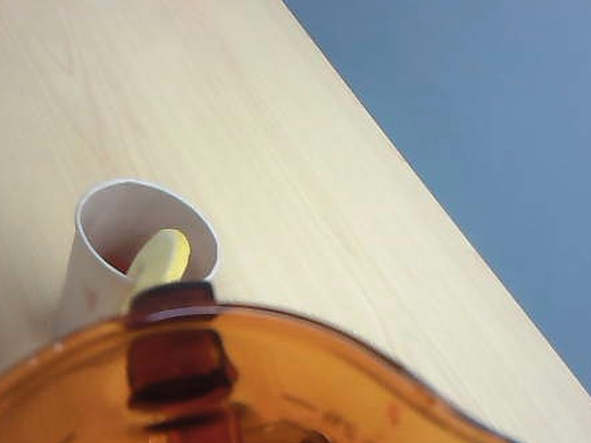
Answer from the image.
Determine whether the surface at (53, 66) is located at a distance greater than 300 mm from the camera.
Yes
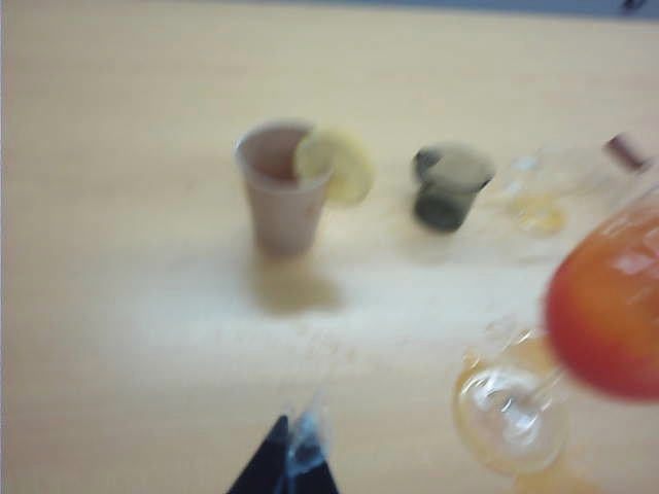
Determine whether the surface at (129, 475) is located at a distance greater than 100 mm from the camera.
Yes
